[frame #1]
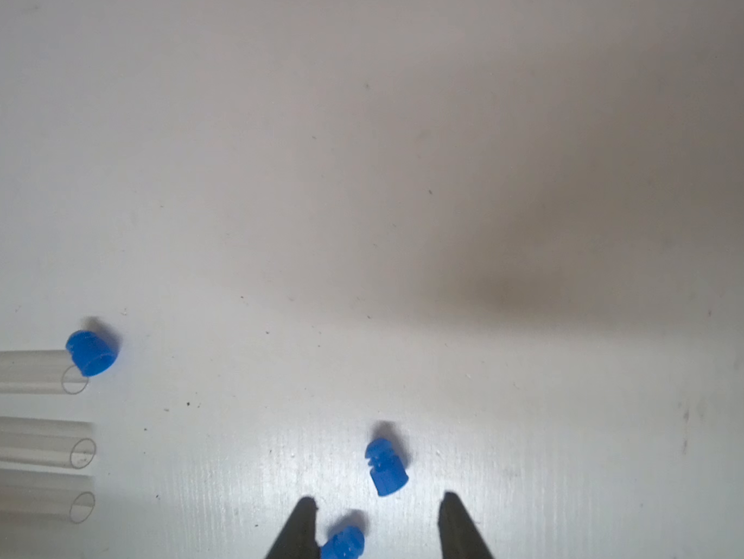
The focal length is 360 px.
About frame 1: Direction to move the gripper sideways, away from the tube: right.
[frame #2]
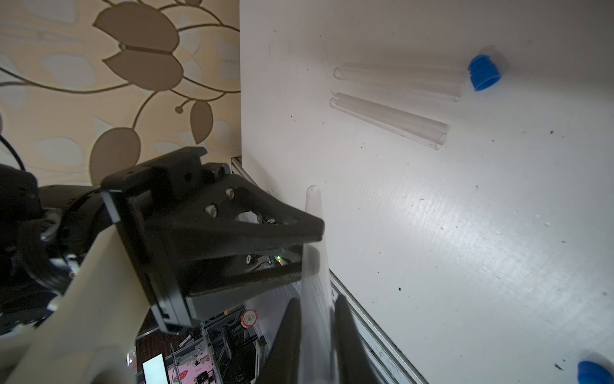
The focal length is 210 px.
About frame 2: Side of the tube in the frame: right.
